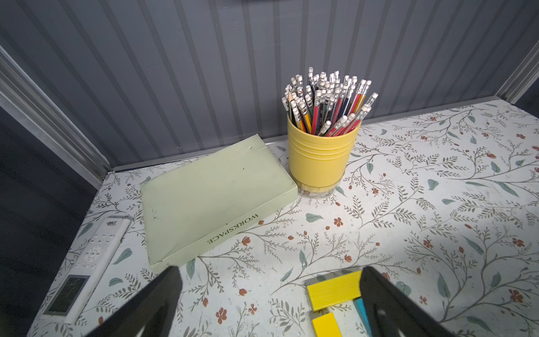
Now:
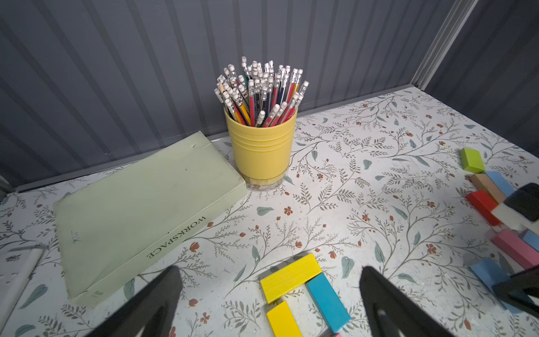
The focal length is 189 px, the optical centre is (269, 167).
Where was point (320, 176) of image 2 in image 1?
[375, 191]
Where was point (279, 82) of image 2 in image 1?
[345, 92]
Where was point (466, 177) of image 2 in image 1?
out of view
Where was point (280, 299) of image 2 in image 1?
[326, 310]
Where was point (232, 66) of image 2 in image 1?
[300, 77]
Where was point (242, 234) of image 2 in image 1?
[290, 237]
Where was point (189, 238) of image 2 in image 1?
[242, 232]
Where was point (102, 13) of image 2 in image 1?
[193, 31]
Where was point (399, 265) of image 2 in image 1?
[469, 306]
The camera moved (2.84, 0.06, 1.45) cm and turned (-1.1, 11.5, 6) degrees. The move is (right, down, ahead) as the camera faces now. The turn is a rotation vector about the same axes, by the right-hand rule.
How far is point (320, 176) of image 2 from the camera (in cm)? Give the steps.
Same point in image 1: (375, 191)
Lens distortion: small
With the camera's turn undone = (375, 191) rotated by (1.1, -11.5, -6) degrees = (331, 177)
Disparity in x = 331 - 320 = 11 px
Pixels from centre = 331 - 269 = 62 px
Depth = (focal length * move right - pixels from centre * move ahead) / disparity = (189 * 2.84 - 62 * 1.45) / 11 = (536.76 - 89.9) / 11 = 446.86 / 11 = 40.6 cm
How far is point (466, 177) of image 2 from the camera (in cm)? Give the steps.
Same point in image 1: out of view, so can't triangulate
Depth by eye: about 40.7 cm
